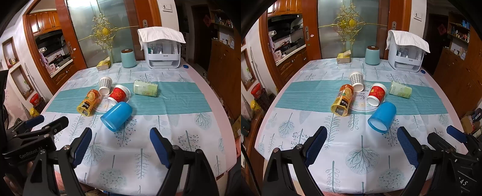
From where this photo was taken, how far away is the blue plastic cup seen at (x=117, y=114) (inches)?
11.7
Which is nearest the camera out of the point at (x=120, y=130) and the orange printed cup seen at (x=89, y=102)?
point at (x=120, y=130)
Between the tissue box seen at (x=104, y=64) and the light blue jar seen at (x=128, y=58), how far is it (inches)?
8.4
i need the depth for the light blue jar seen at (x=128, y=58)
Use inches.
24.1
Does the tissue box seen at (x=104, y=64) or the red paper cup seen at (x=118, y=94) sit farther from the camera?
tissue box
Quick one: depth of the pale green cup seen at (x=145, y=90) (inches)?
14.7
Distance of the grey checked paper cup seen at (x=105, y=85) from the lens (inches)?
17.5
